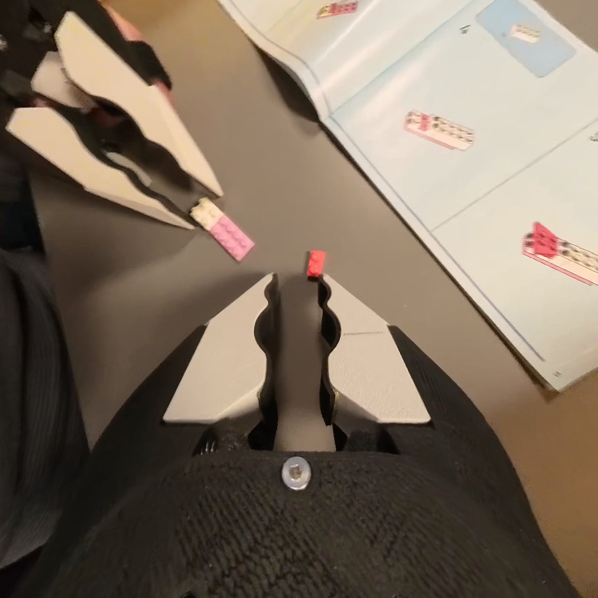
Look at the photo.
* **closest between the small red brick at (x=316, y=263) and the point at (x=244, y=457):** point at (x=244, y=457)
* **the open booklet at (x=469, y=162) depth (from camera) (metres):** 0.141
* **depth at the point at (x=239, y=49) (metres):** 0.195
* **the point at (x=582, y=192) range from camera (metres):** 0.126
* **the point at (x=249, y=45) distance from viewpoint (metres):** 0.193
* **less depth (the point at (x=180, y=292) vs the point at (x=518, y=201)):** point at (x=518, y=201)
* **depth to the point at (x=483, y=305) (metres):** 0.130
